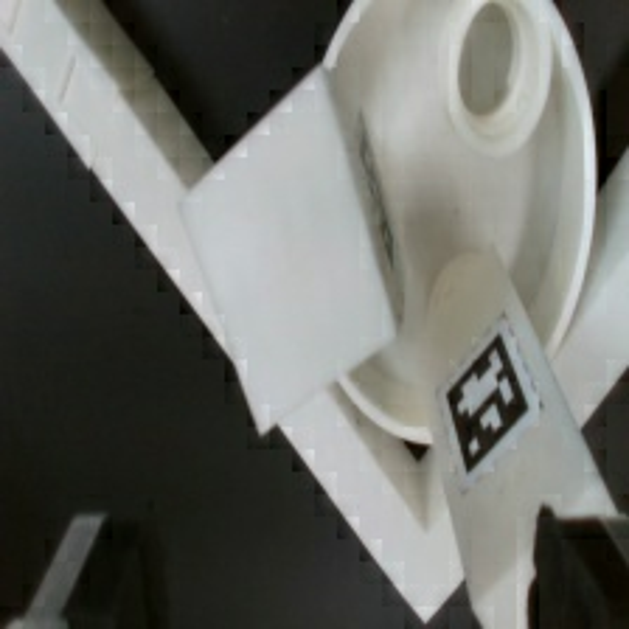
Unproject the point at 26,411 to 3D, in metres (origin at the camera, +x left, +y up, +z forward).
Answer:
(0.145, -0.028, 0.220)

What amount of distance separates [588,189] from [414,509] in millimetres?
95

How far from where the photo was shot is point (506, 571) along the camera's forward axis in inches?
4.38

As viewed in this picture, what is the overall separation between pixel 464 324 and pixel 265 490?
11.2 cm

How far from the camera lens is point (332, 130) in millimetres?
87

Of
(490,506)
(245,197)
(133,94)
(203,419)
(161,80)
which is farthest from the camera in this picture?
(203,419)

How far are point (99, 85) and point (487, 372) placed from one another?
139 mm

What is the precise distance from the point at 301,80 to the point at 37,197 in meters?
0.121

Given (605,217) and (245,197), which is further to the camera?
(605,217)

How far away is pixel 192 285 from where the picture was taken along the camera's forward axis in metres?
0.166

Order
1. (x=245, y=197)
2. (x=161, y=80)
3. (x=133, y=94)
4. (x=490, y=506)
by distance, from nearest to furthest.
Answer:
(x=245, y=197)
(x=490, y=506)
(x=133, y=94)
(x=161, y=80)

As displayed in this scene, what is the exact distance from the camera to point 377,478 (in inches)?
7.21

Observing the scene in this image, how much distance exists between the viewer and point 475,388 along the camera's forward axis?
0.459 feet

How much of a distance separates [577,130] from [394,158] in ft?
0.202

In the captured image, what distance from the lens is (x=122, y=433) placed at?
0.218 meters

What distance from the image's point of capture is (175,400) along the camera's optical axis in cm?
21.2

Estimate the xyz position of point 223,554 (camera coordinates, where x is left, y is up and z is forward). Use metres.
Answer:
(0.049, -0.071, 0.229)

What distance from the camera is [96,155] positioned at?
6.17 inches

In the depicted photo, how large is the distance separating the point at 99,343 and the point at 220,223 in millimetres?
143

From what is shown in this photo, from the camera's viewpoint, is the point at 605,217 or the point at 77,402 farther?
the point at 77,402

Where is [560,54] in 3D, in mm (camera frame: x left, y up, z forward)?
(-76, 45, 140)

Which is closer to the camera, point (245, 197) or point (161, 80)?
point (245, 197)

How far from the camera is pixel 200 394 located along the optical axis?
210 millimetres
